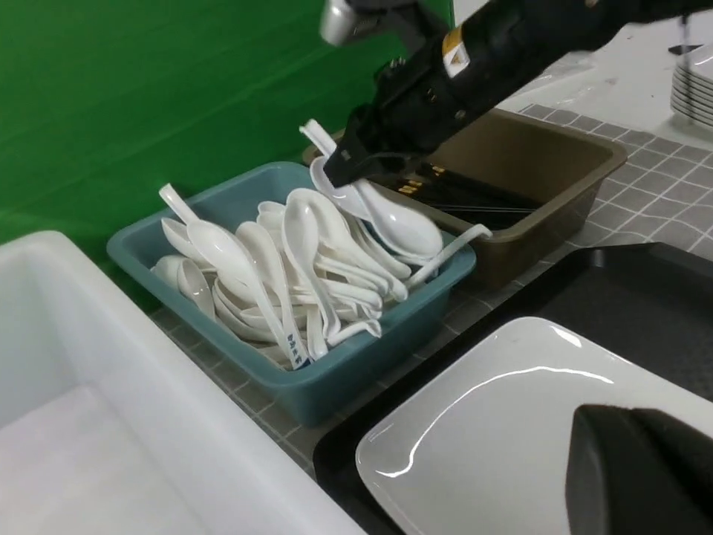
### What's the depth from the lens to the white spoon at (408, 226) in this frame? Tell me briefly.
629 millimeters from the camera.

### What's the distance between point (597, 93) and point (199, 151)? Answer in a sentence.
I get 650 millimeters.

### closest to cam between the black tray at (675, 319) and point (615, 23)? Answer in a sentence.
Pretty sure it's point (615, 23).

